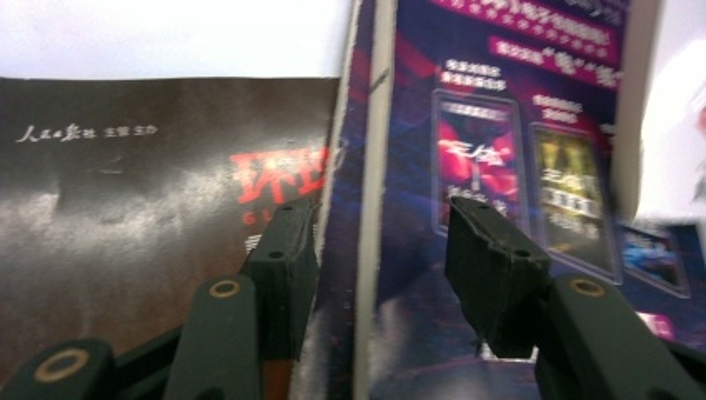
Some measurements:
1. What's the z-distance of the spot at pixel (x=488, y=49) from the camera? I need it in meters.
0.165 m
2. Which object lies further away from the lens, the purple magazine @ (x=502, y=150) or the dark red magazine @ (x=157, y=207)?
the purple magazine
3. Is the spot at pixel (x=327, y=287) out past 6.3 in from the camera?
no
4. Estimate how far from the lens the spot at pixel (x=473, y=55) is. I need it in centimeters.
16.1 cm
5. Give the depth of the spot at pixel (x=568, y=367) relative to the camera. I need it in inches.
2.4 in
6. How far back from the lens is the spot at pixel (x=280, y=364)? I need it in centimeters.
9.1 cm
